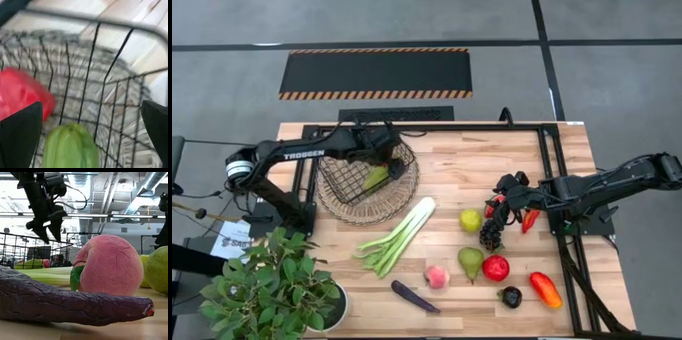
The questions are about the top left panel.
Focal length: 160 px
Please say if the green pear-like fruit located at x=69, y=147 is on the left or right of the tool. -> Left, no doubt.
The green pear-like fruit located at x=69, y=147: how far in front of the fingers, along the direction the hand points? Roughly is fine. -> Still 4 cm.
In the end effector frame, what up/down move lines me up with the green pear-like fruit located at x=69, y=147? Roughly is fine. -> Nudge it 7 cm down.
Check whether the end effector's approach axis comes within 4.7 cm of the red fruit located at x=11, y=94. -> No.
